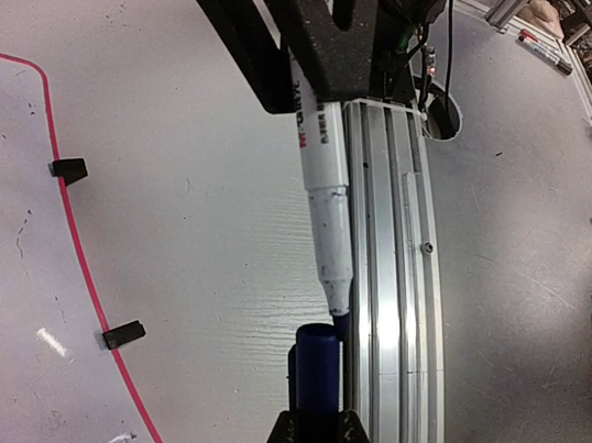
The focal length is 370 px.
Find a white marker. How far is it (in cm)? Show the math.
Pixel: (320, 129)
Endpoints: (316, 96), (342, 315)
Apparent size = √((342 − 316)² + (315 − 96)²) = 221 px
Physical size ≈ 4.9 cm
Distance from the camera = focal length × physical size / apparent size = 370 × 4.9 / 221 = 8.2 cm
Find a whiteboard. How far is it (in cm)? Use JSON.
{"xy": [68, 432], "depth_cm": 17.5}
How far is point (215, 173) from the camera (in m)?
0.341
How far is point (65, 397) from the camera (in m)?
0.187
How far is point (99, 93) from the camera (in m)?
0.329
